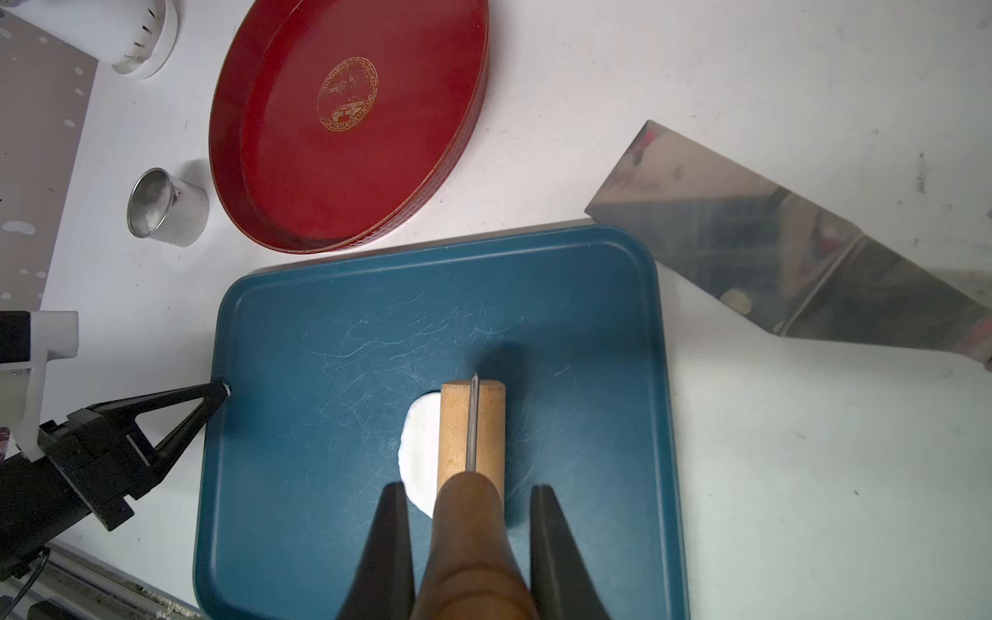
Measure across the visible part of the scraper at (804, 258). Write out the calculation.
Actual size ≈ 7.2 cm
Endpoints: (767, 331), (829, 211)
Size in the image = √((829 − 767)² + (331 − 211)²) = 135 px
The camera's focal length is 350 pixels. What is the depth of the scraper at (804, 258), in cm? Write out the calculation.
Depth = focal length × actual size / size in the image = 350 × 7.2 / 135 = 18.7 cm
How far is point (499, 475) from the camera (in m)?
0.186
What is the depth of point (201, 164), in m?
0.391
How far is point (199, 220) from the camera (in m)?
0.368
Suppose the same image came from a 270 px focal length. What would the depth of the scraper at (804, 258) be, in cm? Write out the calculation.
Depth = focal length × actual size / size in the image = 270 × 7.2 / 135 = 14.4 cm
